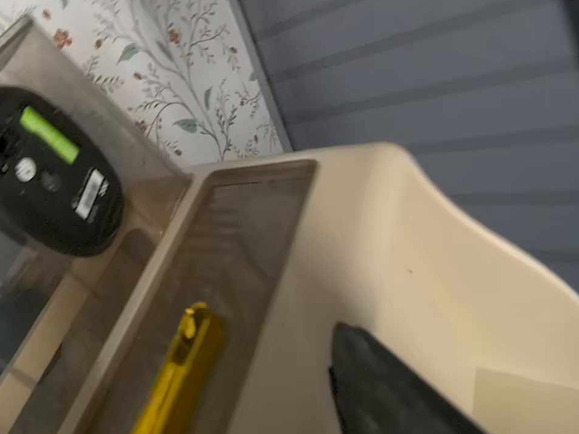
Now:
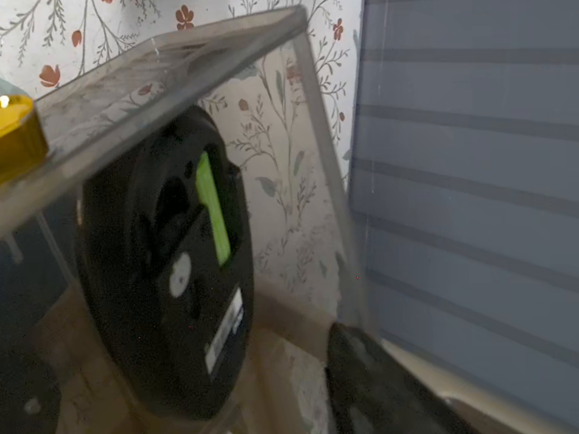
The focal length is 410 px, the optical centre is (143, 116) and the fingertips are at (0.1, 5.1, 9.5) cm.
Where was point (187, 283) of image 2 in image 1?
[35, 172]
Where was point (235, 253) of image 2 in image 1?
[81, 153]
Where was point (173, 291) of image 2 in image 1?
[22, 178]
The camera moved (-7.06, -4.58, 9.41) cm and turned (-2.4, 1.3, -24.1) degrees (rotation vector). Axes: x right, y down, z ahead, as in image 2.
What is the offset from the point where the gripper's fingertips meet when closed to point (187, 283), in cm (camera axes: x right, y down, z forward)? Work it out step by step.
Match in image 1: (35, 172)
Lens distortion: small
Without the rotation = (35, 172) rotated by (2.4, -1.3, 24.1) degrees = (16, 104)
Shift in y = 104 - 283 = -179 px
Pixels from centre = 104 - 116 = -12 px
Depth = (focal length * move down - pixels from centre * move ahead) / shift = (410 * (-4.58) - (-12) * 9.41) / (-179) = (-1877.8 - (-112.92)) / (-179) = -1764.88 / (-179) = 9.9 cm
Right of the camera ≈ 1.1 cm
Down from the camera ≈ 3.8 cm
Offset = (right, down, depth) - fingertips = (1.1, 3.8, 9.9) - (0.1, 5.1, 9.5) = (1.0, -1.3, 0.4) cm
Between the fingers? maybe
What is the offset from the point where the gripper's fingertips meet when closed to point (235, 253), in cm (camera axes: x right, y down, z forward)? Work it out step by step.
Match in image 1: (81, 153)
Lens distortion: small
Without the rotation = (81, 153) rotated by (2.4, -1.3, 24.1) degrees = (66, 106)
Shift in x = 66 - 235 = -169 px
Pixels from centre = 66 - 143 = -77 px
Depth = (focal length * move right - pixels from centre * move ahead) / shift = (410 * (-7.06) - (-77) * 9.41) / (-169) = (-2894.6 - (-724.57)) / (-169) = -2170.03 / (-169) = 12.8 cm
Right of the camera ≈ 2.9 cm
Down from the camera ≈ 4.0 cm
Offset = (right, down, depth) - fingertips = (2.9, 4.0, 12.8) - (0.1, 5.1, 9.5) = (2.8, -1.1, 3.3) cm
Between the fingers? no
